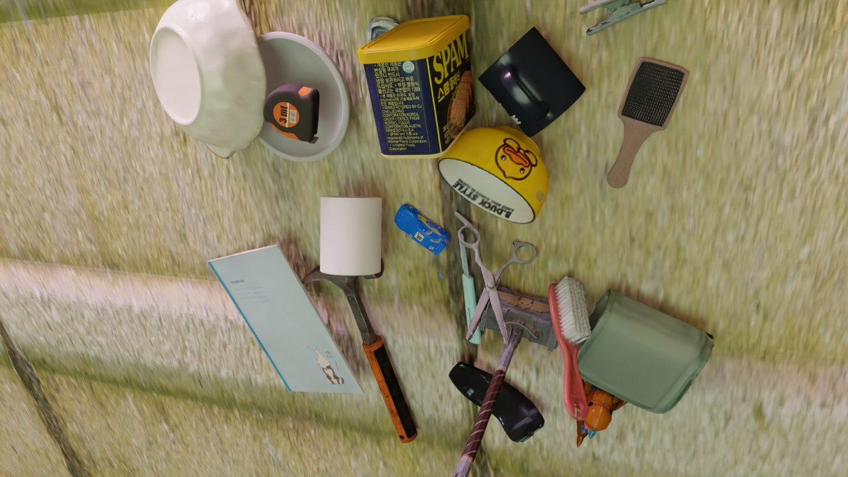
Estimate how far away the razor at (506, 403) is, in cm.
81.1
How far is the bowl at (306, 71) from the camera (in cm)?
70.8
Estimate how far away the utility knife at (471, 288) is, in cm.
77.0
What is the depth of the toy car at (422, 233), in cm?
73.2
